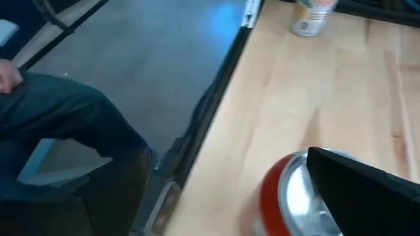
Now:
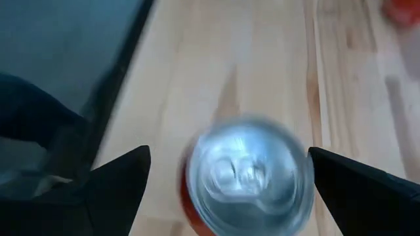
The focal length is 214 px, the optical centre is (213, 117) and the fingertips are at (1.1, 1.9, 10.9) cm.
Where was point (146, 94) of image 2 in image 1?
[236, 123]
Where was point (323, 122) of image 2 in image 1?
[413, 178]
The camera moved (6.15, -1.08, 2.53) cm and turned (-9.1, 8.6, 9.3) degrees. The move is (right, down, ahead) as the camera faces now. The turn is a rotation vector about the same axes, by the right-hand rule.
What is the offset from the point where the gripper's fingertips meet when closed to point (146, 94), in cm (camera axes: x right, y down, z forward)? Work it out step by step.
Same point in image 1: (236, 123)
Lens distortion: small
Without the rotation = (236, 123) rotated by (9.1, -8.6, -9.3) degrees = (202, 88)
Shift in x = 202 − 146 = 56 px
Pixels from centre = 202 − 213 = -11 px
Depth = (focal length × move right − pixels from centre × move ahead) ÷ shift = (214 × 6.15 − (-11) × 2.53) ÷ 56 = (1316.1 − (-27.83)) ÷ 56 = 1343.93 ÷ 56 = 24.0 cm
Right of the camera = (x − centre x) × depth ÷ focal length = (146 − 213) × 24.0 ÷ 214 = -7.5 cm
Down from the camera = (y − centre y) × depth ÷ focal length = (94 − 117) × 24.0 ÷ 214 = -2.6 cm
Offset = (right, down, depth) − fingertips = (-7.5, -2.6, 24.0) − (1.1, 1.9, 10.9) = (-8.6, -4.5, 13.1) cm
Between the fingers? no
